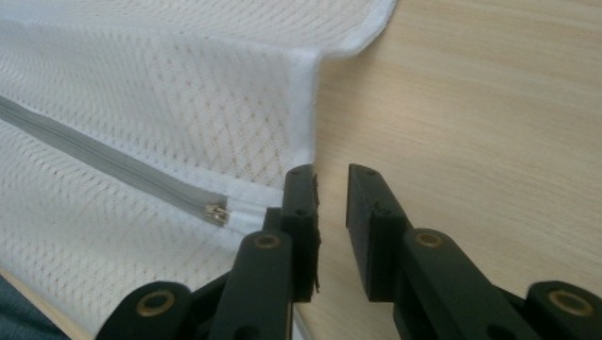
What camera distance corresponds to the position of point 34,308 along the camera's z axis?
0.259m

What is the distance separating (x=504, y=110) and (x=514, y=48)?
28 millimetres

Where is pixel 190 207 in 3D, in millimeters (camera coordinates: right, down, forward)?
(-58, 20, 163)

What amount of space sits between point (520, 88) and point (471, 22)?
0.123ft

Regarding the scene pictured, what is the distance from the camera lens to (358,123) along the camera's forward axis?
15.0 centimetres

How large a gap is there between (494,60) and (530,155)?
0.144 feet

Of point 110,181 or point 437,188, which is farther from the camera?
point 110,181

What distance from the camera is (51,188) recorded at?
194mm

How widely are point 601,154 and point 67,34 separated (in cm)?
28.4

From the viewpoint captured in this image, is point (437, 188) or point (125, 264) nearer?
point (437, 188)

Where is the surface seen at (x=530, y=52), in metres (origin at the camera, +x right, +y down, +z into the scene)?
(0.097, -0.050, 0.132)

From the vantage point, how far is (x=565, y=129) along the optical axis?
0.406ft

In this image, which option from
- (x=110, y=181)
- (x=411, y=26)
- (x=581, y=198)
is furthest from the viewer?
(x=110, y=181)

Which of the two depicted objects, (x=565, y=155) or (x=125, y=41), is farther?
(x=125, y=41)

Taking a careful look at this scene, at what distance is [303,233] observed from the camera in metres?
0.075

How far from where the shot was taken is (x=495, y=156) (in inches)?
5.10

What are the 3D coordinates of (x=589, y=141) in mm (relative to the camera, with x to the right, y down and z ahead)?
(112, -11, 121)

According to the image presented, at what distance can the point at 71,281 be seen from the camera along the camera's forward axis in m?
0.180

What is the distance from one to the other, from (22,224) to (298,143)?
19.8cm

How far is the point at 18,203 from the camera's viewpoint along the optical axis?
8.05 inches

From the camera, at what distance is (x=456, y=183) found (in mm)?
132

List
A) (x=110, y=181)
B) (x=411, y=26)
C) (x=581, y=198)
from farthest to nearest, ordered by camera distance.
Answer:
(x=110, y=181) > (x=411, y=26) > (x=581, y=198)
